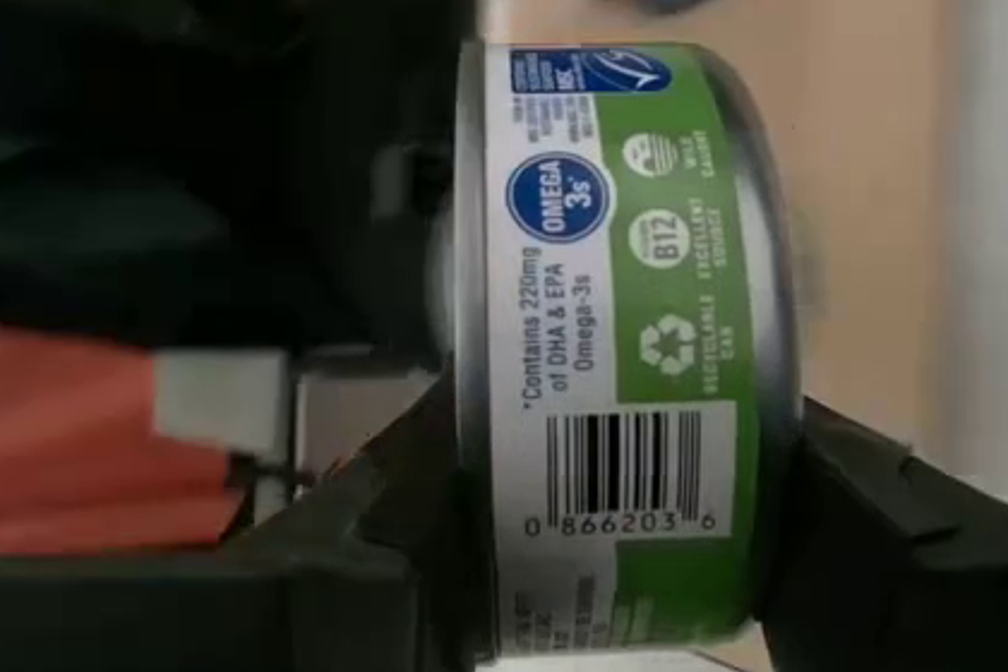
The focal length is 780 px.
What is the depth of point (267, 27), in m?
0.90
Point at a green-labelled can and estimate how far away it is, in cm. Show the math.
Location: (615, 279)
Edge pixels: (458, 354), (793, 330)
Size in pixels = sqrt((793 - 458)**2 + (354 - 330)**2) = 336 px
True size ~ 3.4 cm
Distance from the camera = focal length * true size / size in pixels = 780 * 3.4 / 336 = 7.9 cm
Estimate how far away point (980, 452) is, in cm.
28.0
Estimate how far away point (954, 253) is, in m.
0.25
